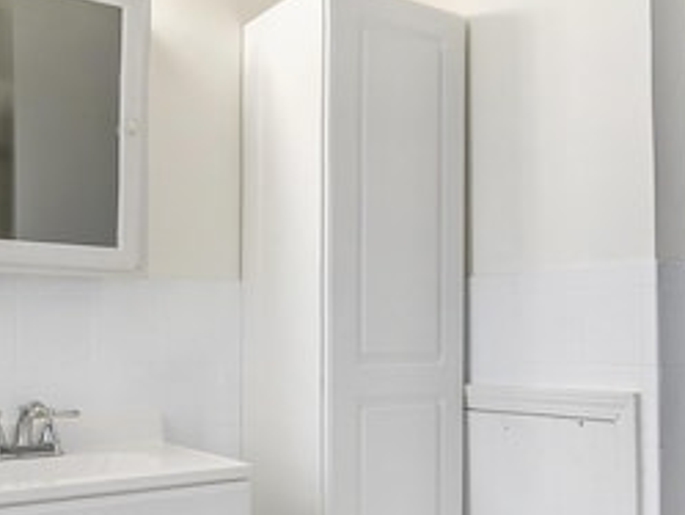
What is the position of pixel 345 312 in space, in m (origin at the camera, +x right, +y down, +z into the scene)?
(0.01, 0.12, 1.94)

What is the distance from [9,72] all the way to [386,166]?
780 mm

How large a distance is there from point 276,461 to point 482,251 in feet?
2.23

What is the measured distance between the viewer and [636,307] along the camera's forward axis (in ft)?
5.68

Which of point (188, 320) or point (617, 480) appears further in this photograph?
point (188, 320)

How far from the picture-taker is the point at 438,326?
2.08 meters

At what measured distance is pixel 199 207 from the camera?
2179 mm

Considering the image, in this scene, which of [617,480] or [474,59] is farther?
[474,59]

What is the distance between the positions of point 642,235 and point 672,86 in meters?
0.30

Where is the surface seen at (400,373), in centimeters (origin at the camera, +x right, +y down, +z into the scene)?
(13, 26, 201)

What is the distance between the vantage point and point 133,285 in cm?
208

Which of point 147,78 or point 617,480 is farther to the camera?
point 147,78

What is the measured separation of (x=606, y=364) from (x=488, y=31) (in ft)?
2.76

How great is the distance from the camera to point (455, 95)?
2.15 meters

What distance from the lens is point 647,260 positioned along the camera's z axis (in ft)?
5.62

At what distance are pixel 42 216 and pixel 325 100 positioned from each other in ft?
2.05

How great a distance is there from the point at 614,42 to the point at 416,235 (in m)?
0.59

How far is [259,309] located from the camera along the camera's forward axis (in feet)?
7.08

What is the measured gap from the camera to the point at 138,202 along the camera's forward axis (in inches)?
79.4

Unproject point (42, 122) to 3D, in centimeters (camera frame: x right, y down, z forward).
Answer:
(-60, -27, 195)

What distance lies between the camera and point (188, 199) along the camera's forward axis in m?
2.17
